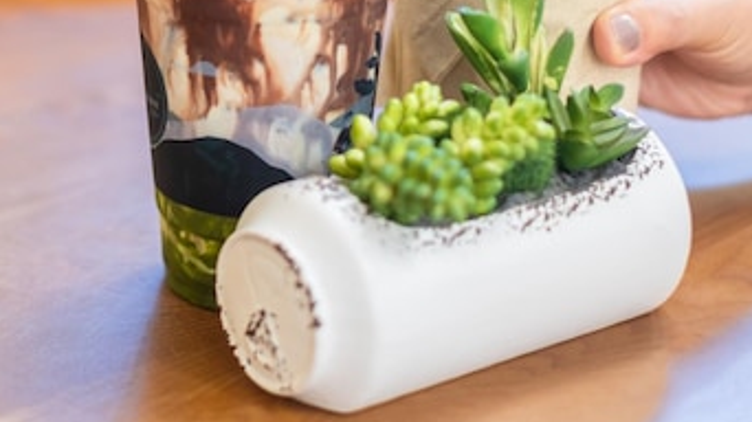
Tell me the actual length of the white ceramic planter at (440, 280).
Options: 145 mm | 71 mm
145 mm
